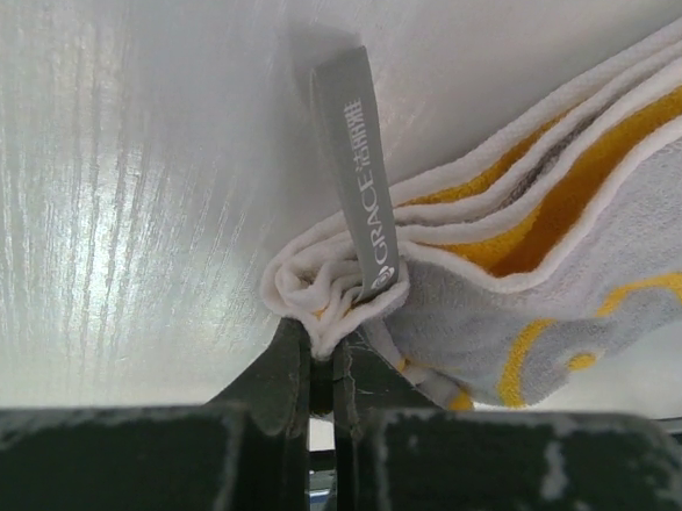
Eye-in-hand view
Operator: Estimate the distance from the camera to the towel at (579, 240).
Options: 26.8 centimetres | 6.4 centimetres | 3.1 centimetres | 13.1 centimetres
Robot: 13.1 centimetres
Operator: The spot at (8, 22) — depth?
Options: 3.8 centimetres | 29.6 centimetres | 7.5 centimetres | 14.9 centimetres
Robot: 7.5 centimetres
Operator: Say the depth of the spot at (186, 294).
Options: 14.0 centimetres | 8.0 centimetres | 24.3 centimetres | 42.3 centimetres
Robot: 14.0 centimetres
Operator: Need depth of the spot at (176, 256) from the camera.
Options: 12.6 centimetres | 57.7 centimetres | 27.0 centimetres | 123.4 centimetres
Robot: 12.6 centimetres
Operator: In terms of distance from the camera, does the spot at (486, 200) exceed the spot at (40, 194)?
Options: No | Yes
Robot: Yes
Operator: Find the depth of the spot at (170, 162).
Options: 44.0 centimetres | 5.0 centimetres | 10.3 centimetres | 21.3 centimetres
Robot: 10.3 centimetres
